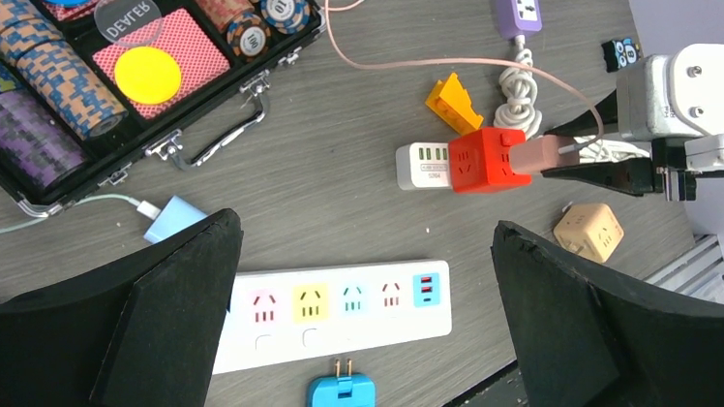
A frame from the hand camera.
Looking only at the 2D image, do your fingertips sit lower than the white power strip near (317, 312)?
No.
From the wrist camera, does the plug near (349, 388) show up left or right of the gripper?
Left.
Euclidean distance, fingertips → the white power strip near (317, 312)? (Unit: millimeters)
Around 264 millimeters.
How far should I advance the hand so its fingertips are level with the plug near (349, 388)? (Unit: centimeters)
Around 2.0 centimeters.
